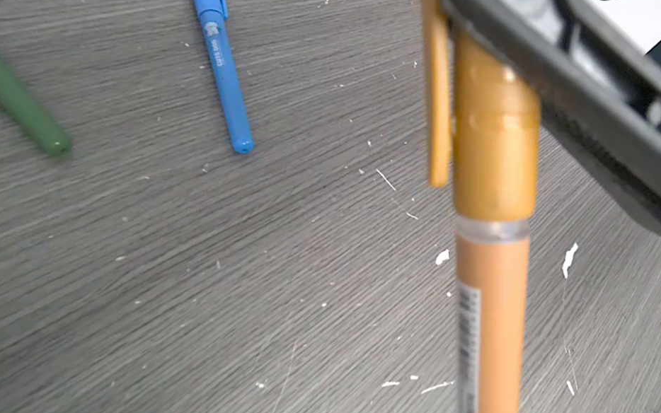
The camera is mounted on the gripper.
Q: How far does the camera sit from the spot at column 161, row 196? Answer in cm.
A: 25.3 cm.
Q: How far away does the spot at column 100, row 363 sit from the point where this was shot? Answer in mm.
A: 217 mm.
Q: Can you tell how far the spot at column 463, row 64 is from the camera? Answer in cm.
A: 6.1 cm.
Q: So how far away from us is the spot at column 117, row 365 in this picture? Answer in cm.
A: 21.8 cm.
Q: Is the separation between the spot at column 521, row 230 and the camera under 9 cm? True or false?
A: True.
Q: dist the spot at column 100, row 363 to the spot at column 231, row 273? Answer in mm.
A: 57 mm.
